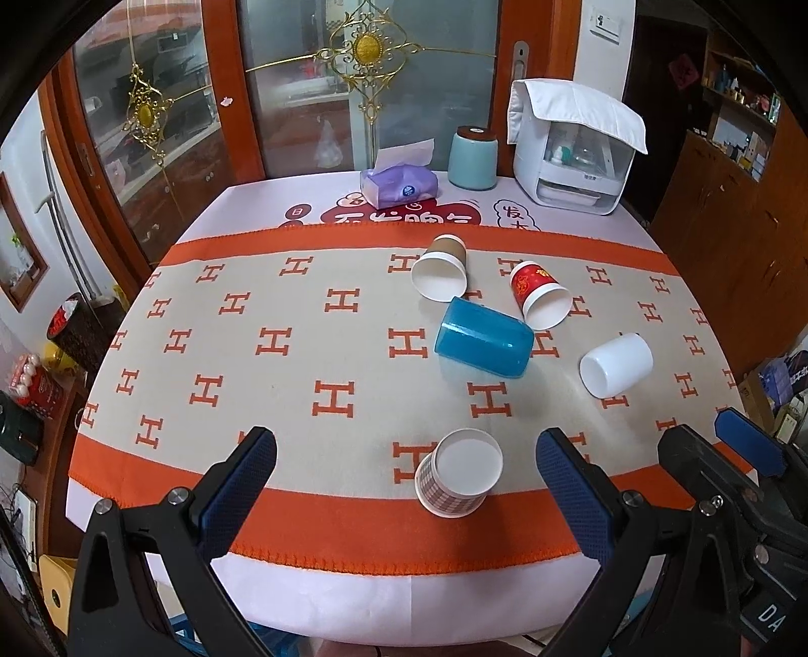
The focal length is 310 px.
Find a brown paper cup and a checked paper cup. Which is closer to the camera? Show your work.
Brown paper cup: pixel (439, 275), depth: about 40.3 cm
Checked paper cup: pixel (457, 475), depth: about 20.9 cm
Comparison: 20.9 < 40.3
Closer to the camera: checked paper cup
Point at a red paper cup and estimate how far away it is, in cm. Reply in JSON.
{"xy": [540, 296], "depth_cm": 34.8}
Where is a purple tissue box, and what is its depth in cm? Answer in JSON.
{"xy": [398, 184], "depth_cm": 54.8}
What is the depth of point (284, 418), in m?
0.321
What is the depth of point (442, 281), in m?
0.408
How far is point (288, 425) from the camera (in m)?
0.317
